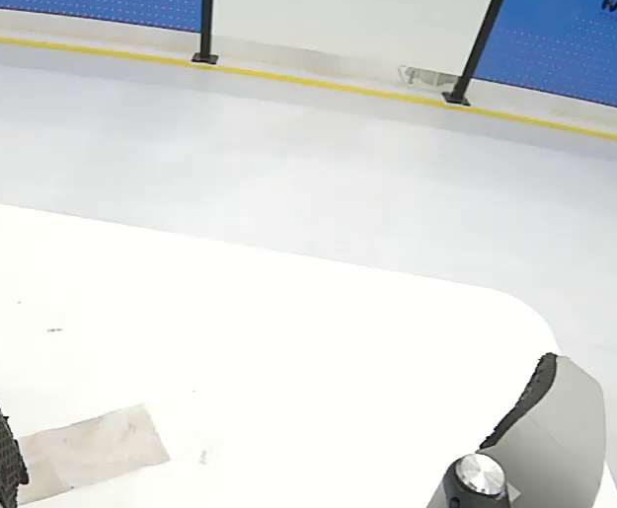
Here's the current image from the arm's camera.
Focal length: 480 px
What is the depth value of the tape strip at x=89, y=446, in m? A rough figure will do. Reply in plain English.
=> Roughly 0.3 metres from the viewpoint.
Estimate depth: the point at x=400, y=210. Measure in m. A rough figure will do. Reply in plain English.
=> That's 1.9 metres.
The point at x=583, y=223 — depth, in m? A rough figure will do. Reply in plain English.
=> The point at x=583, y=223 sits about 2.1 metres away.
The point at x=261, y=113 or the point at x=0, y=275: which one is nearer the camera? Reply in plain English.
=> The closer one is the point at x=0, y=275.
i need the depth for the table at x=299, y=303
Measure in m. A rough figure will do. Reply in plain English.
=> Somewhere near 0.4 metres.
i need the depth for the point at x=5, y=16
Measure in m. A rough figure will do. Reply in plain English.
=> 2.6 metres, roughly.
Report the point-to-point distance between the table at x=299, y=303 and the tape strip at x=89, y=446. Measure in m. A rough figure will do. Reply in plain English.
=> Straight line: 0.2 metres.
Please compute the straight-line distance between the point at x=5, y=16 and the point at x=583, y=223. Measure in m. A rough figure will do. Reply in plain English.
=> Roughly 3.0 metres in a straight line.
